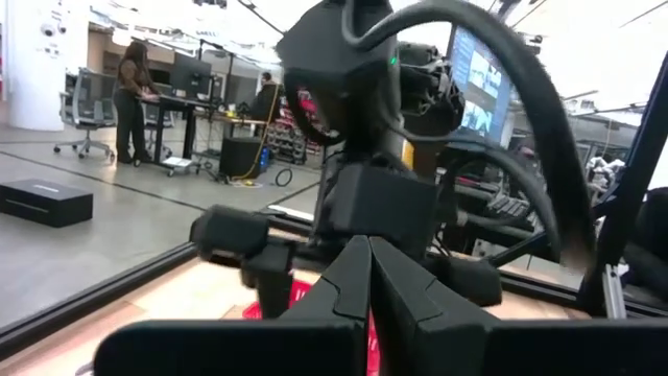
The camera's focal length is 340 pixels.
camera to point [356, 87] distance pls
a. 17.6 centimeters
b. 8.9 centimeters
a
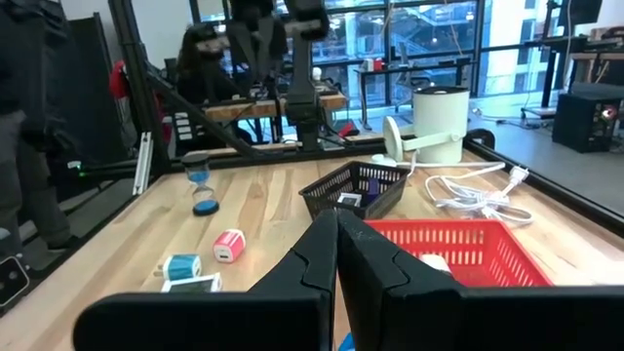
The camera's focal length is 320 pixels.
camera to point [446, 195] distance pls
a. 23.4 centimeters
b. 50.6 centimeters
b
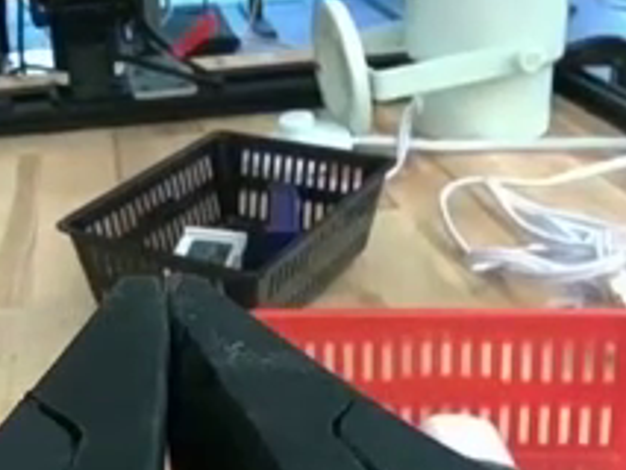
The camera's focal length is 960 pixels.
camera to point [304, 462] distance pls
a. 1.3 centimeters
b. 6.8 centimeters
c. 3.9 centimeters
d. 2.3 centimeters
b
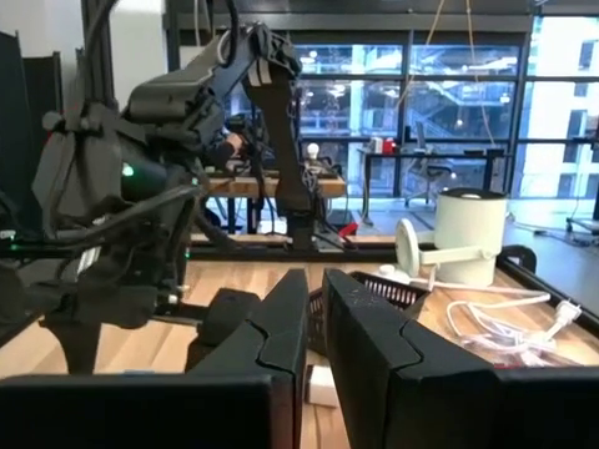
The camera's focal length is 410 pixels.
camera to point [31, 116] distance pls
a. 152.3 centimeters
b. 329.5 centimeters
b
